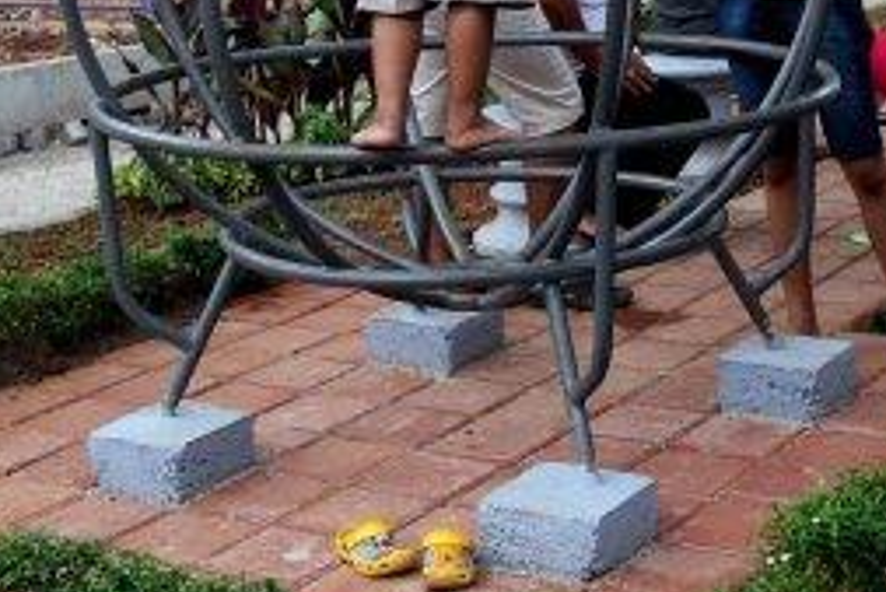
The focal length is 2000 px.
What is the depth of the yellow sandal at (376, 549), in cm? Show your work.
Endpoints: (333, 549), (417, 549)
Physical size ≈ 15.1 cm
Apparent size = 417 - 333 = 84 px
Depth = focal length * physical size / apparent size = 2000 * 15.1 / 84 = 359.5 cm
